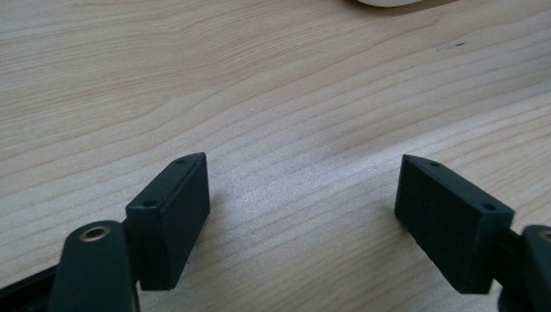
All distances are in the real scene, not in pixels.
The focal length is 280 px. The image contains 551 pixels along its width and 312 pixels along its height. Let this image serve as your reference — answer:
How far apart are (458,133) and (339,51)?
0.228 ft

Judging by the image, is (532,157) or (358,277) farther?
(532,157)

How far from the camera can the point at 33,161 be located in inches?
4.60

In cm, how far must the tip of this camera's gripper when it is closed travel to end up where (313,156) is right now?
1.1

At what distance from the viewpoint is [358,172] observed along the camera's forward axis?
4.53 inches

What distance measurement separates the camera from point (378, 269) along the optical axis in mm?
97

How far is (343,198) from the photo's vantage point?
11.0 centimetres

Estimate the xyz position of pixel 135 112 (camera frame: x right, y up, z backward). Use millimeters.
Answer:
(-64, 20, -129)

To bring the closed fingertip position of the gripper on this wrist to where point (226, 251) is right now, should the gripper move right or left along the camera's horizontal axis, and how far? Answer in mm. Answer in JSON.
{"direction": "left", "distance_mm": 27}

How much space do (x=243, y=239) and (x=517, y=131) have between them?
128 millimetres

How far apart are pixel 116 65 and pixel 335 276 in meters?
0.142

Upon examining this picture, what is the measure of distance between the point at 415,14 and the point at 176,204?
17.1 cm

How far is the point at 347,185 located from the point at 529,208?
6.9cm

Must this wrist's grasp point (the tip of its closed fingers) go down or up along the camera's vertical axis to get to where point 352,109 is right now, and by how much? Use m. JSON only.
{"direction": "up", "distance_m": 0.029}

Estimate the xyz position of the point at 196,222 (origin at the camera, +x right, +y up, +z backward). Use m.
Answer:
(-0.022, -0.019, -0.080)

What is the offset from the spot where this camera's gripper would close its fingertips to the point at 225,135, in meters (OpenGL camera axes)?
(-0.031, 0.016, -0.010)

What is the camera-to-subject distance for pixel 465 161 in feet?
0.385

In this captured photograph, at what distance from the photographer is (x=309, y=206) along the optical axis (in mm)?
108

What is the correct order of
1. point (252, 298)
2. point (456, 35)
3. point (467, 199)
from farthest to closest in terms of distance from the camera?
point (456, 35), point (252, 298), point (467, 199)

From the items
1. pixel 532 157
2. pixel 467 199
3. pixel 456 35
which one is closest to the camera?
pixel 467 199

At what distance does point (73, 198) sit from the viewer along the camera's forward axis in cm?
11.0

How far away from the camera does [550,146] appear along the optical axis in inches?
4.75

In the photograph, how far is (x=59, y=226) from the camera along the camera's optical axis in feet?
0.342

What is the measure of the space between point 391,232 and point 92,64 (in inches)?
6.32

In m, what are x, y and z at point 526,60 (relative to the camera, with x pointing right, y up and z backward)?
(0.130, 0.050, -0.146)

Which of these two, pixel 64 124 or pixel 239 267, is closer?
pixel 239 267

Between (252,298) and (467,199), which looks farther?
(252,298)
